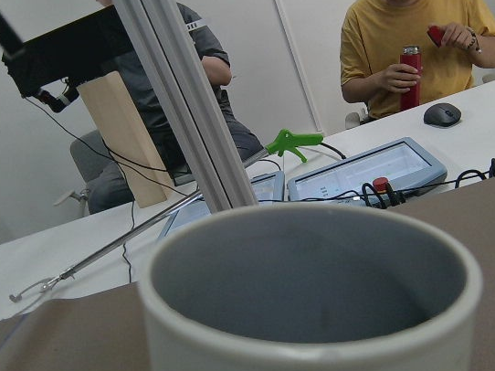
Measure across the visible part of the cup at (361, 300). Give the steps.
Real span ≈ 7.8 cm
Edge pixels: (142, 300), (479, 300)
Span in pixels = 479 - 142 = 337 px
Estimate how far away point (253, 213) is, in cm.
14.3
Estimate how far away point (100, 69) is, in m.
1.122
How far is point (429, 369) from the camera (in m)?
0.084
